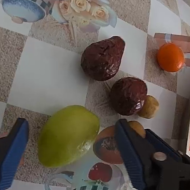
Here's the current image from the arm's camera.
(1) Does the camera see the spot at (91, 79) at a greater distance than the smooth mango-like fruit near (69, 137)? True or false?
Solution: true
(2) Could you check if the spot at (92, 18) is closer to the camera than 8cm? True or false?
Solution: false
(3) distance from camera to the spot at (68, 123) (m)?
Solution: 0.113m
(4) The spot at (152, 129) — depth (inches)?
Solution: 7.7in
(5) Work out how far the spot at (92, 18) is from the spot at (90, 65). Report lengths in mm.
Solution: 61mm
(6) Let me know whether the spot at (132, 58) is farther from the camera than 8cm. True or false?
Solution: true
